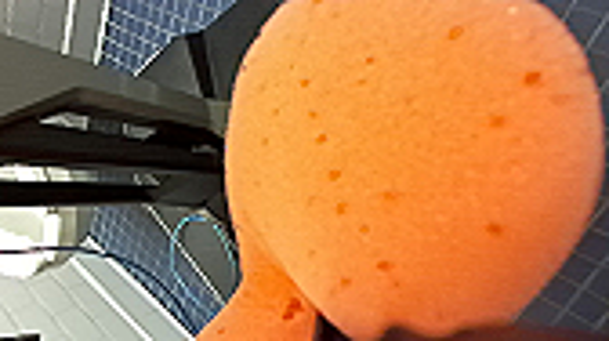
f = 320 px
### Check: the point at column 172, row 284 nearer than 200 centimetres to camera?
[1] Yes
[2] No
[1]

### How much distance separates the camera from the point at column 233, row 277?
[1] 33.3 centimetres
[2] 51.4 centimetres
[2]

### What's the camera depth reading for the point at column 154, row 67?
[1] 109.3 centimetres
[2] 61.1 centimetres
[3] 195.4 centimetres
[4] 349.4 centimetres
[2]

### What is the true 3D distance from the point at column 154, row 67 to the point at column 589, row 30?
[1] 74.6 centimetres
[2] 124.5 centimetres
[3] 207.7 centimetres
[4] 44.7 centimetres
[1]

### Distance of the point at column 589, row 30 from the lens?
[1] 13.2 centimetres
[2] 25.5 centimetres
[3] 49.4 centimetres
[3]

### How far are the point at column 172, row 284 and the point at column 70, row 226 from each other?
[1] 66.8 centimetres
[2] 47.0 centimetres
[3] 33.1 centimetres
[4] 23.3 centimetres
[2]

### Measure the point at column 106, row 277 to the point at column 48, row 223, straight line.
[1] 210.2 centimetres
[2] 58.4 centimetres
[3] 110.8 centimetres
[2]

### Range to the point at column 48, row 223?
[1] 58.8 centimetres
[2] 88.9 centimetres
[1]

